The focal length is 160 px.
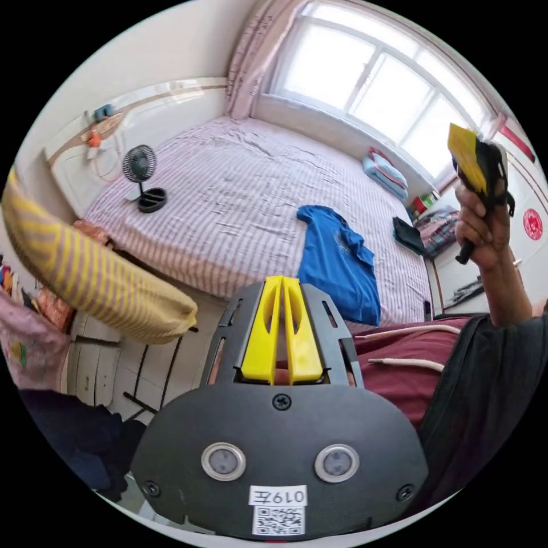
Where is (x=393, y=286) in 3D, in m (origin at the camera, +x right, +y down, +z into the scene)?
(1.074, 0.068, 1.247)

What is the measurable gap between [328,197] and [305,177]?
0.36 meters

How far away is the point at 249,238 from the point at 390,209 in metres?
2.12

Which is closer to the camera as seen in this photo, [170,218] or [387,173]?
[170,218]

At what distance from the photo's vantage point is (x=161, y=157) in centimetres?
111.3

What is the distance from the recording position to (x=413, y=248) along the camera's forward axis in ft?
4.98

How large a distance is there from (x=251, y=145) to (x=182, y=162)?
0.90m

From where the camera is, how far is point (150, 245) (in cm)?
85.4

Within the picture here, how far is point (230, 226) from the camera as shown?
1058 mm

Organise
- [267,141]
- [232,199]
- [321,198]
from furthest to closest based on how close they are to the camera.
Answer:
1. [267,141]
2. [321,198]
3. [232,199]

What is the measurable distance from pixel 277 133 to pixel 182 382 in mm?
3553

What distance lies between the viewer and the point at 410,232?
1548 mm

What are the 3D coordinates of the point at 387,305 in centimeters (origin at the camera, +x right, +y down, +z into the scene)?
(92.6, 21.7, 113.2)

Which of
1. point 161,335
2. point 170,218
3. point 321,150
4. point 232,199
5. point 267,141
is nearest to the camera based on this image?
point 161,335

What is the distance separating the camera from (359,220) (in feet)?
4.90

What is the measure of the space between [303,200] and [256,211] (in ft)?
1.69

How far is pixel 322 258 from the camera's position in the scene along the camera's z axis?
3.722ft

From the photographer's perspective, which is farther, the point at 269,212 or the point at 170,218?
the point at 269,212

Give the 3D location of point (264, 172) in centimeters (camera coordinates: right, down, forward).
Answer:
(-11.4, -106.6, 141.3)

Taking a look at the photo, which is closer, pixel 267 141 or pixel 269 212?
pixel 269 212

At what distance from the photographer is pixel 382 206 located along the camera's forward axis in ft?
5.90

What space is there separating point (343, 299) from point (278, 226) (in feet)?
2.35

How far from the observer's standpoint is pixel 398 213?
1.87 m
